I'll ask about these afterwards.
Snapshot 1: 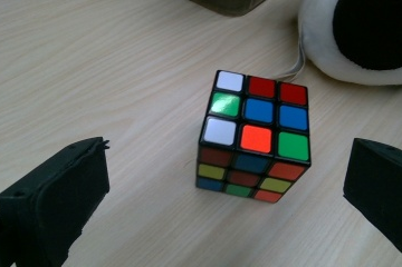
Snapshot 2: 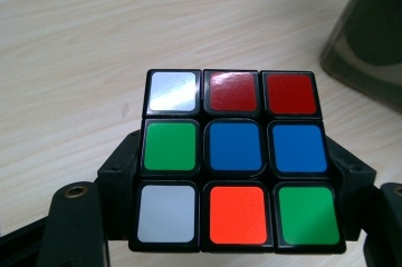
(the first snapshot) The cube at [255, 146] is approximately 55 mm in width.
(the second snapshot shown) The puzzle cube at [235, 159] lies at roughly 76 mm from the camera.
